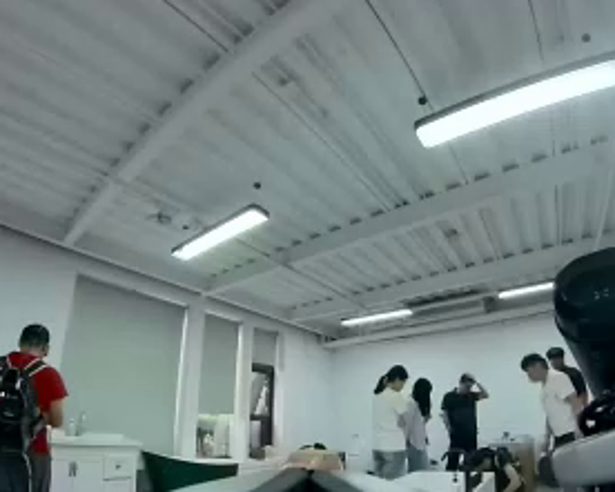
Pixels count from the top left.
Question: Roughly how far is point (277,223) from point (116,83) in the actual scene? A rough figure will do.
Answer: 185 centimetres.

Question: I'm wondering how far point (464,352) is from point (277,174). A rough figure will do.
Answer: 378 centimetres.

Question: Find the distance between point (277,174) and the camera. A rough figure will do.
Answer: 265 centimetres.

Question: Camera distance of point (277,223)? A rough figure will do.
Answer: 328 centimetres.

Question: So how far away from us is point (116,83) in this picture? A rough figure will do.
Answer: 183 centimetres.

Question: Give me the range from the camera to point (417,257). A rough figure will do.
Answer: 384 centimetres.

